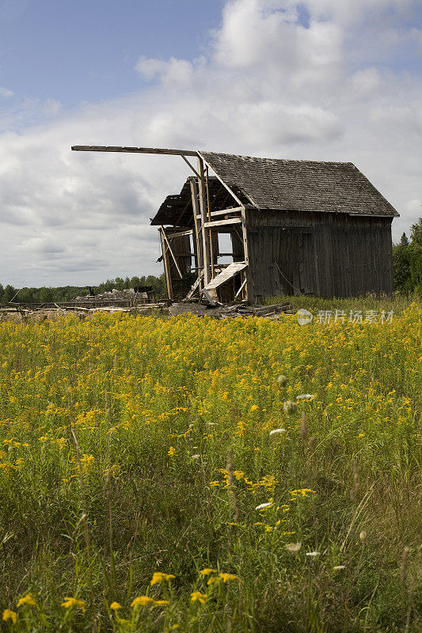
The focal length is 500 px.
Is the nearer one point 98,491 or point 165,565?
point 165,565

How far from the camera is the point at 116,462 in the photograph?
4141mm

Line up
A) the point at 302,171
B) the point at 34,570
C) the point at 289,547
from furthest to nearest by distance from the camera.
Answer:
1. the point at 302,171
2. the point at 34,570
3. the point at 289,547

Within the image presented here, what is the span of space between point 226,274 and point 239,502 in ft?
57.4

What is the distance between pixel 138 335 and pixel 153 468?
21.4ft

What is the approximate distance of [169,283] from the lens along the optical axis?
25.9 m

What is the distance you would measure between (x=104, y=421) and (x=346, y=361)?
4.21 metres

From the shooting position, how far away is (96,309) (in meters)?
20.3

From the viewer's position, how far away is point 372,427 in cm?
453

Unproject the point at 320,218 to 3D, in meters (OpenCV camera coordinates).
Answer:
(4.80, -4.30, 21.97)

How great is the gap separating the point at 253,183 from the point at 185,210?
5.54m

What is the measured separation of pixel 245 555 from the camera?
9.57ft

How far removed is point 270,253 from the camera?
20797mm

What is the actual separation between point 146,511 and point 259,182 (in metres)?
19.5

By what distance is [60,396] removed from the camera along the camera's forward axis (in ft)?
21.3

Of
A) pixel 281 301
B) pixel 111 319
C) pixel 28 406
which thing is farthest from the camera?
pixel 281 301

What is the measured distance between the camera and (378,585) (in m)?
2.81

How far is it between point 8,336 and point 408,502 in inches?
409

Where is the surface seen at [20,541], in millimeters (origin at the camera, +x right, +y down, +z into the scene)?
(-1280, 1517, 3365)

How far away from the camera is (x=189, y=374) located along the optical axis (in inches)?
281

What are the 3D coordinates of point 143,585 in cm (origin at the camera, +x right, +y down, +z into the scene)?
(-39, 155, 288)

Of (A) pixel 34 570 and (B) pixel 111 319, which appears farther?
(B) pixel 111 319

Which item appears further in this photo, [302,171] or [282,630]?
[302,171]
